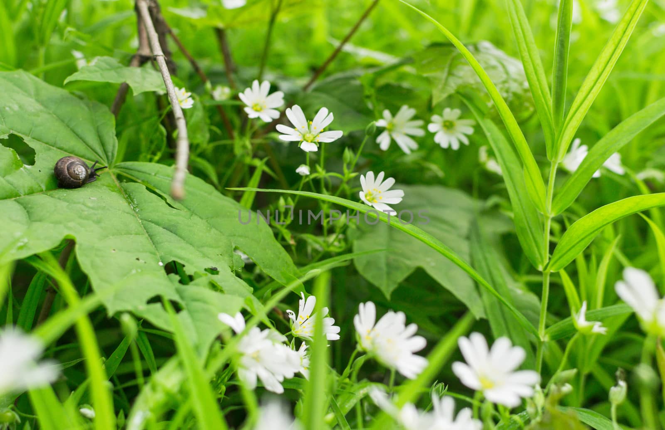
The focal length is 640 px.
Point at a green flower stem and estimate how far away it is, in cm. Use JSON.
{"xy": [546, 272], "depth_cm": 23.2}
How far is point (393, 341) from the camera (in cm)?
18.8
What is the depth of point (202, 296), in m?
0.191
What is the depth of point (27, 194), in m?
0.218
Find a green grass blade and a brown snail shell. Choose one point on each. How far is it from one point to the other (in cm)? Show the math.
Green grass blade: at (417, 236), depth: about 21.9 cm
Brown snail shell: at (75, 172), depth: about 22.6 cm
Gap across the image: about 12.3 cm
Depth gap = 22.6 - 21.9 = 0.7 cm
Distance = sqrt(gap across the image^2 + depth gap^2) = sqrt(12.3^2 + 0.7^2) = 12.3 cm
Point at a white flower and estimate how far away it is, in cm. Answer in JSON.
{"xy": [495, 370], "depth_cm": 17.4}
